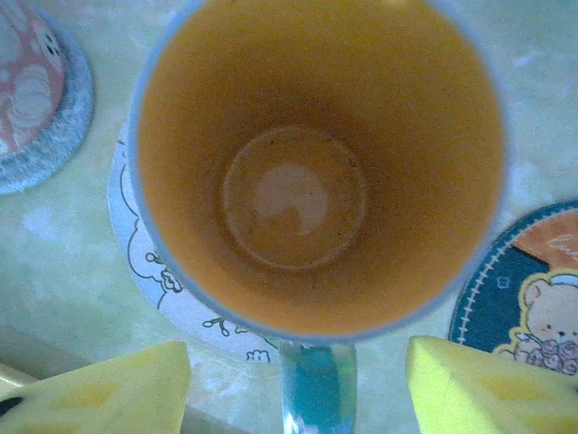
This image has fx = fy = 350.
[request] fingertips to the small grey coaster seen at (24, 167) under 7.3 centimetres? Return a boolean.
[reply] false
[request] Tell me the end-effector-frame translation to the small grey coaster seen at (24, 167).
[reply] left by 13.9 centimetres, then up by 2.0 centimetres, then forward by 10.4 centimetres
